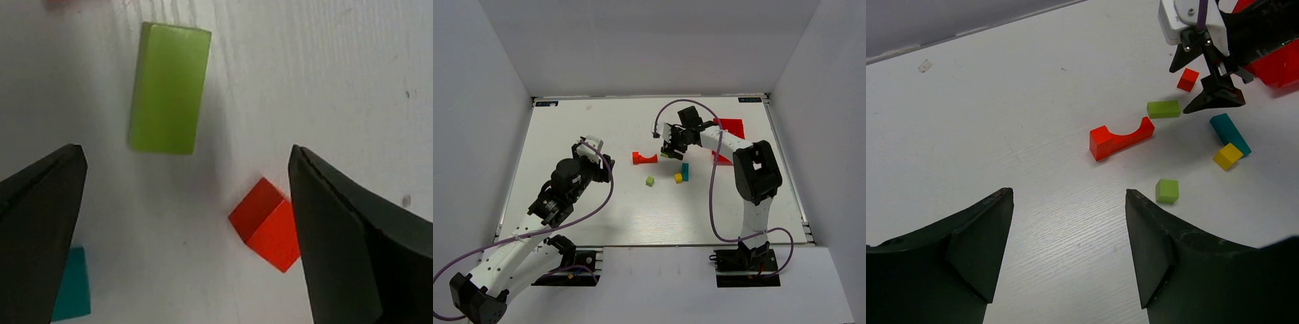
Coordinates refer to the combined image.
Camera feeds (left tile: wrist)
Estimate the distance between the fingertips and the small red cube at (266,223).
6.1 cm away.
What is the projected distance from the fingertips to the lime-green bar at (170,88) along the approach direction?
That'd be 3.7 cm.
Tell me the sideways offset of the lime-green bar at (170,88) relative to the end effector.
Close to 0.8 cm to the left.
